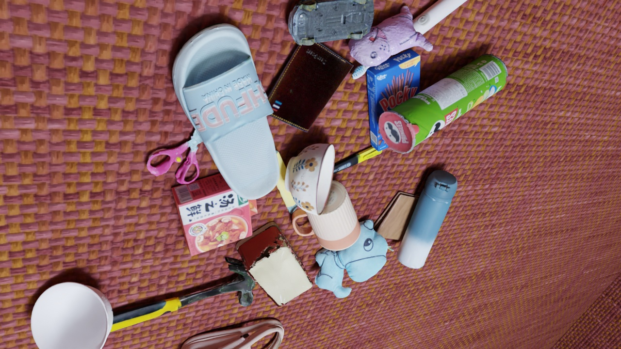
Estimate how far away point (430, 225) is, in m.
0.90
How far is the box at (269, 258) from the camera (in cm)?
81.4
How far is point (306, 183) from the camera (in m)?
0.67
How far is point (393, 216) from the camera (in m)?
0.94
